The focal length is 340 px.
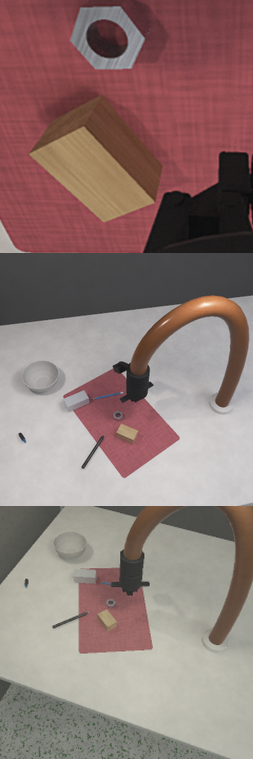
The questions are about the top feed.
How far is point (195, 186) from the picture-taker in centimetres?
23.9

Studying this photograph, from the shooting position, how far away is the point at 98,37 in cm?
18.3

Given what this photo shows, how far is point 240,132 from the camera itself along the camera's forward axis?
0.662 ft

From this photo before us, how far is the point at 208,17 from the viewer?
0.164m

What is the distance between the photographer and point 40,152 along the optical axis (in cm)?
20.4

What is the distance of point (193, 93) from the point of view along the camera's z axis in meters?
0.193

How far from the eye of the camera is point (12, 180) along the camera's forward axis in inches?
10.77

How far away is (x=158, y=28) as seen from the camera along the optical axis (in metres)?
0.175

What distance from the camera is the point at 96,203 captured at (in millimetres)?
221
